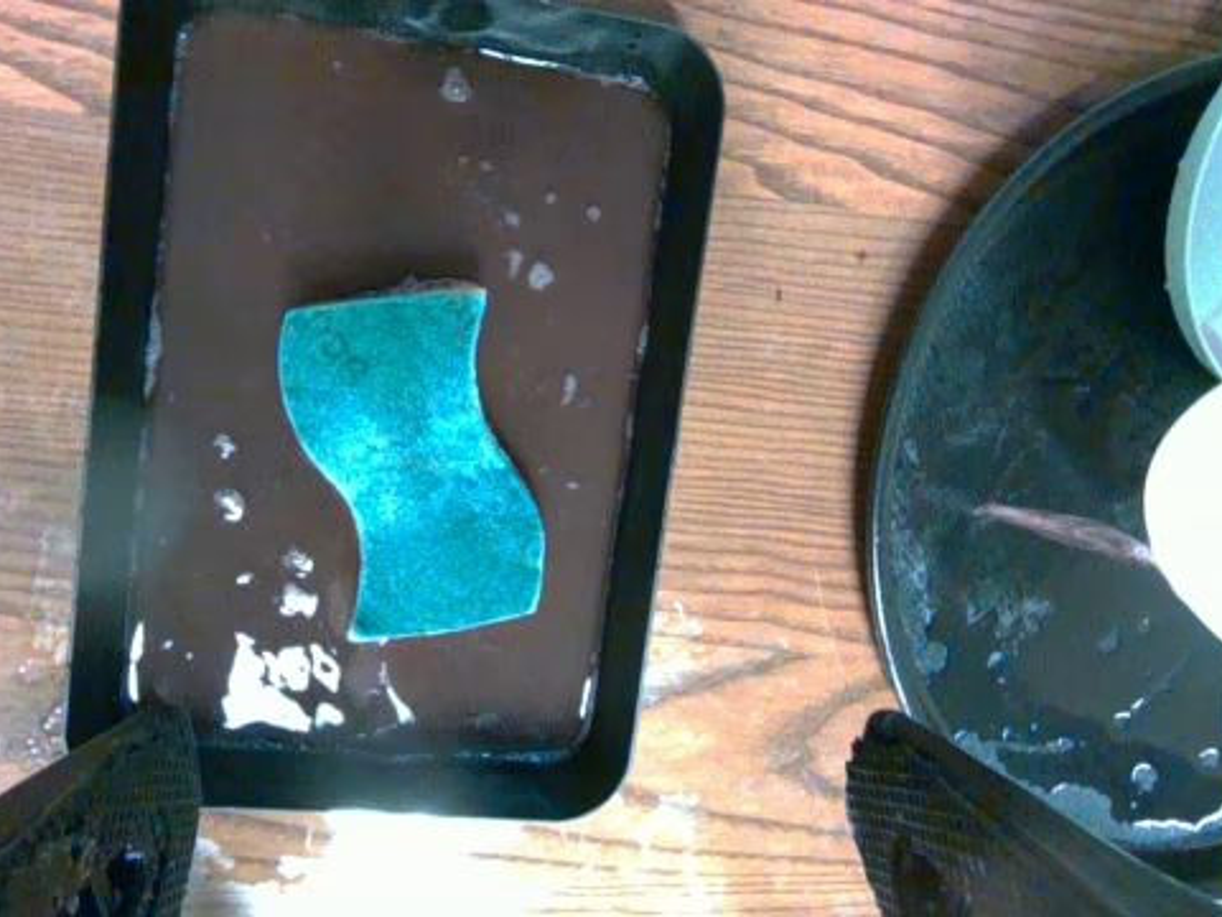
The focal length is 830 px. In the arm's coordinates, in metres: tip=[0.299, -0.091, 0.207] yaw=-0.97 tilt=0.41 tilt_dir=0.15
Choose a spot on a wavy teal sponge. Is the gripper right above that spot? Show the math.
Wavy teal sponge: pixel (413, 459)
Where the gripper would land: (418, 508)
Error right in the image: about -0.002 m
Error up in the image: about 0.017 m
Image right, in the arm's axes = (cos(yaw), sin(yaw)) = (cos(-0.97), sin(-0.97)) = (0.565, -0.825)
Image up, in the arm's axes = (-sin(yaw), cos(yaw)) = (0.825, 0.565)
Move = error right * image right + error up * image up = -0.002 * (0.565, -0.825) + 0.017 * (0.825, 0.565) = (0.013, 0.011) m
Goal = tip + move = (0.299, -0.091) + (0.013, 0.011) = (0.312, -0.080) m
Length of the move = sqrt(0.013^2 + 0.011^2) = 0.017 m
Lined up (within 0.02 m)? 0.017 < 0.02, so yes
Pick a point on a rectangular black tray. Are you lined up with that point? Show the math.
Rectangular black tray: pixel (113, 383)
Where the gripper would land: (418, 508)
Error right in the image: about -0.098 m
Error up in the image: about 0.043 m
Image right, in the arm's axes = (cos(yaw), sin(yaw)) = (cos(-0.97), sin(-0.97)) = (0.565, -0.825)
Image up, in the arm's axes = (-sin(yaw), cos(yaw)) = (0.825, 0.565)
Move = error right * image right + error up * image up = -0.098 * (0.565, -0.825) + 0.043 * (0.825, 0.565) = (-0.020, 0.105) m
Goal = tip + move = (0.299, -0.091) + (-0.020, 0.105) = (0.279, 0.014) m
Length of the move = sqrt((-0.020)^2 + 0.105^2) = 0.107 m
Lined up (within 0.02 m)? 0.107 >= 0.02, so no
